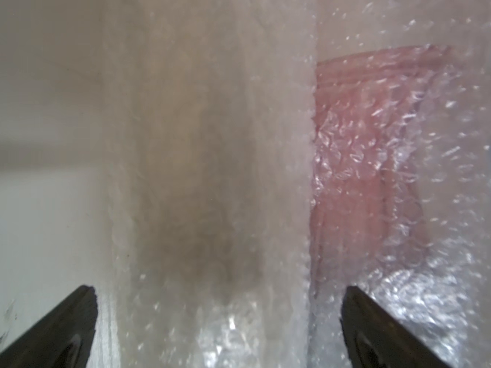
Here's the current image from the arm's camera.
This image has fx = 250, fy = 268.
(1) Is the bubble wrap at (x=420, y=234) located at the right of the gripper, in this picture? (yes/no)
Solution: yes
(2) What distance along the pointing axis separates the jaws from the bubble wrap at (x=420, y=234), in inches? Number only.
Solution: 1.0
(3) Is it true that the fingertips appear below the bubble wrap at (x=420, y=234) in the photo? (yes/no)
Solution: yes
